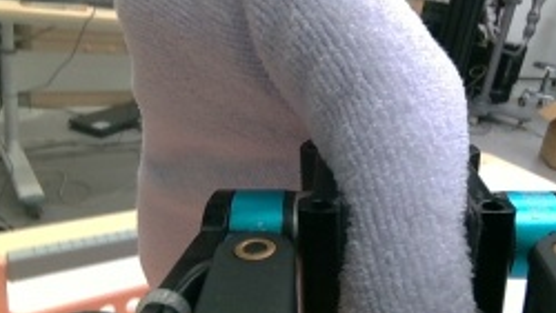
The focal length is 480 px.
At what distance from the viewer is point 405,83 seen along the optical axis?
81 millimetres

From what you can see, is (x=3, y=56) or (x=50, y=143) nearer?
(x=3, y=56)

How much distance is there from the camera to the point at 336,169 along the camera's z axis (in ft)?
0.28

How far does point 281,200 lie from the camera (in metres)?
0.09

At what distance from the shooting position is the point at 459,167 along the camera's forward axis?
0.267 ft

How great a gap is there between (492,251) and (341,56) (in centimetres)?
4.2

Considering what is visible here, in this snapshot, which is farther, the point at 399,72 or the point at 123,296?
the point at 123,296

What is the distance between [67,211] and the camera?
1637mm

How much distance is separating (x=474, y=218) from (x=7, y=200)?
179.7 centimetres

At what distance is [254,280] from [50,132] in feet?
7.70

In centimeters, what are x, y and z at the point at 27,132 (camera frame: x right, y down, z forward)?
(-103.9, -10.4, 216.4)

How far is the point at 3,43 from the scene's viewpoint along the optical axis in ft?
5.56

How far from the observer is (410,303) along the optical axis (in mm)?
75

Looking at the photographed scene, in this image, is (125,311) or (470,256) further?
(125,311)

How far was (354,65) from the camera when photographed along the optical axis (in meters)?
0.08

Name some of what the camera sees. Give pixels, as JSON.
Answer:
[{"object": "thick terry towel", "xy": [312, 107]}]

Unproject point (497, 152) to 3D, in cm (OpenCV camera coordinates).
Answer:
(136.4, -2.7, 286.2)

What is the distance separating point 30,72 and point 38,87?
0.07m
